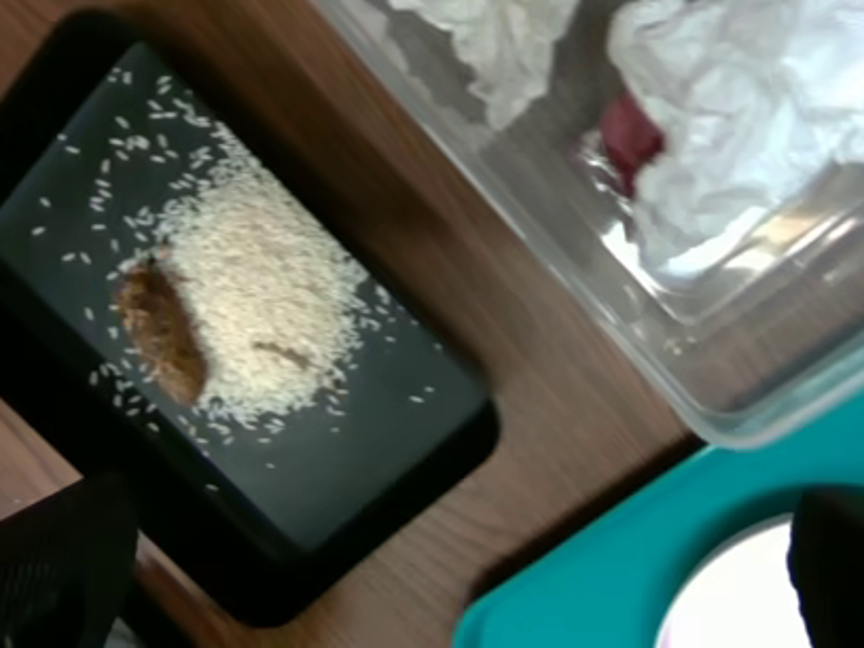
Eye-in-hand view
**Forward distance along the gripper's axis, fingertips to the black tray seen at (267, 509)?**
about 8.3 inches

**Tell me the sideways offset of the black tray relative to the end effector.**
4.3 inches to the left

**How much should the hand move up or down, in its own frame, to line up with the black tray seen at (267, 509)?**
8.4 inches down

